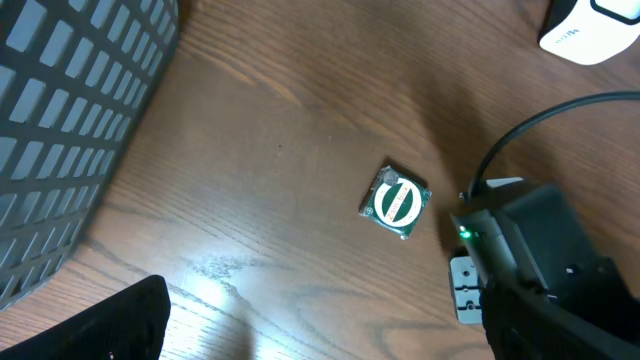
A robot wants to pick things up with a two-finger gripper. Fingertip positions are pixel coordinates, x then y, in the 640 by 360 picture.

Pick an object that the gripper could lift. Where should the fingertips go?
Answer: [[361, 184], [421, 219]]

